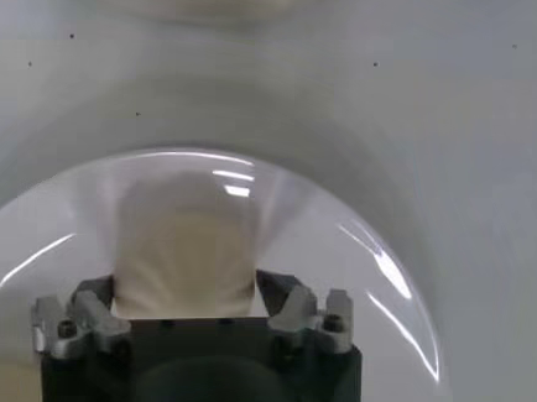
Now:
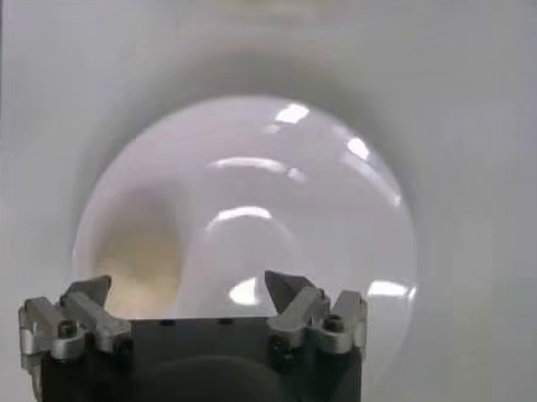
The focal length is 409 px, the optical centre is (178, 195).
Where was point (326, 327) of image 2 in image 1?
on the gripper
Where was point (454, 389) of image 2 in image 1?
out of view
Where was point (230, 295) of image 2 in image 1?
out of view
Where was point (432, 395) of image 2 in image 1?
out of view
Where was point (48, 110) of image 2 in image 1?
out of view
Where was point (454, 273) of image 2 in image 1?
[495, 399]
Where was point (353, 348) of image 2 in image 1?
on the gripper
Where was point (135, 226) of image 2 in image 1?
out of view
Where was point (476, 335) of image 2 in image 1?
out of view
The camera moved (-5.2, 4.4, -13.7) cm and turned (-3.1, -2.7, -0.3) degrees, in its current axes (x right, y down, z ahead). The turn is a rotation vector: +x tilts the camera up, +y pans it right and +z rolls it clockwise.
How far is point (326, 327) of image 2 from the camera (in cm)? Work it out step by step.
Match in image 1: it moves with the camera, so can't triangulate
Depth: about 16.1 cm
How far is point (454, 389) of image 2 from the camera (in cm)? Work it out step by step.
Match in image 1: out of view, so can't triangulate
Depth: about 41.0 cm
